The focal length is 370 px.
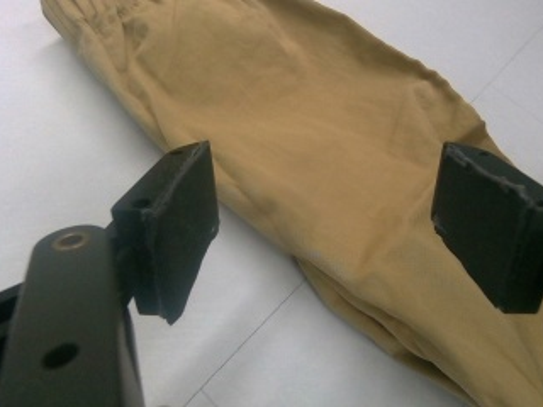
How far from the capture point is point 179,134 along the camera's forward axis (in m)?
0.192

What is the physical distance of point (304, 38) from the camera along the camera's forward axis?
24.3 cm

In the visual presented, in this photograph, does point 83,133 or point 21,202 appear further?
point 83,133

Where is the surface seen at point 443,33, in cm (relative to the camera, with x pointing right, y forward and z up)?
(15.5, 31.9, 15.4)

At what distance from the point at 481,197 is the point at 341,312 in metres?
0.103

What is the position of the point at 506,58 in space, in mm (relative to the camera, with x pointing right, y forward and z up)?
(212, 315, 131)

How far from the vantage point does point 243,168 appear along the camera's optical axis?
0.183 metres

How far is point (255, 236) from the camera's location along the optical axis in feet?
0.630

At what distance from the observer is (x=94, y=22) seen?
0.207m

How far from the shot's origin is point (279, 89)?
225 mm

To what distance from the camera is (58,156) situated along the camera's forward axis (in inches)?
7.84

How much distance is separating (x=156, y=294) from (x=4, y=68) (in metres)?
0.215

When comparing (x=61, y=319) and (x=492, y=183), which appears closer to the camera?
(x=61, y=319)

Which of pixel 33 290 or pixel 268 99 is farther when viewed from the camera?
pixel 268 99

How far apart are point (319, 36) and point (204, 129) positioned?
4.29 inches

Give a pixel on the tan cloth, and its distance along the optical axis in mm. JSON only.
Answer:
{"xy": [323, 144], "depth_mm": 210}

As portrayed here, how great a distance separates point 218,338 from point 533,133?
0.904ft

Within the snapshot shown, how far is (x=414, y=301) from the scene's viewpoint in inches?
6.33
